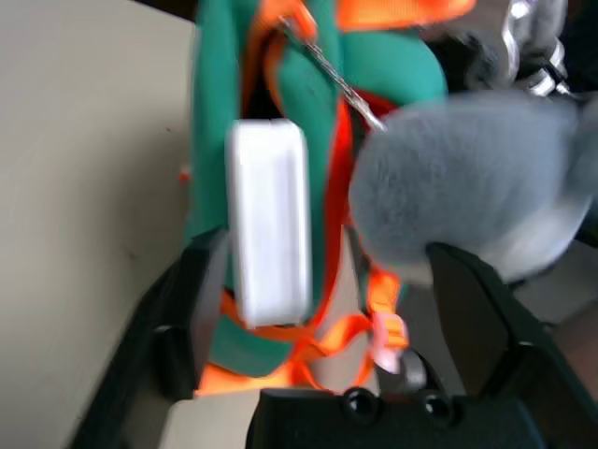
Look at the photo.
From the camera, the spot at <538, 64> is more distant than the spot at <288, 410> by 0.190 meters.
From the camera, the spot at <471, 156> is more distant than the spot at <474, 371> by 0.022 meters.
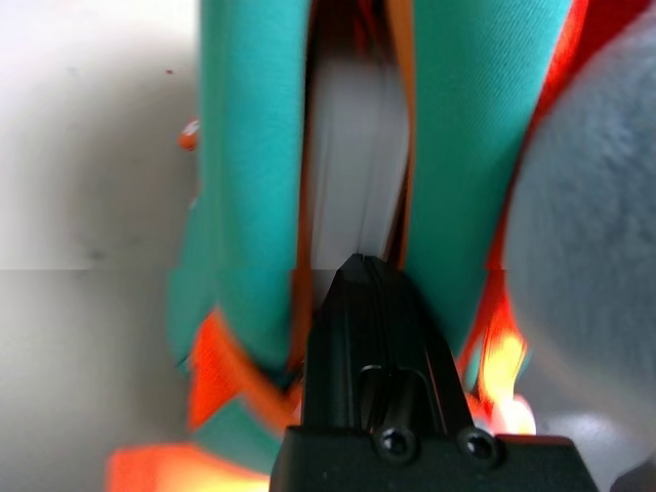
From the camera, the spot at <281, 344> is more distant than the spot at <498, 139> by 0.037 meters.
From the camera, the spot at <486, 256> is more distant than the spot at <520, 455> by 0.038 meters.
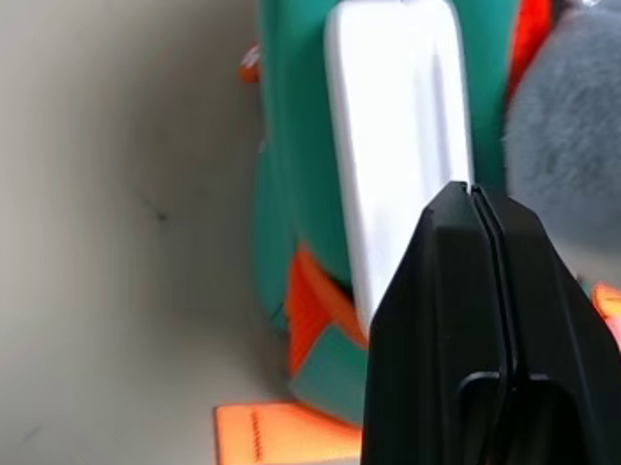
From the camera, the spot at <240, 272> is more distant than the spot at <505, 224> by 0.234 meters.
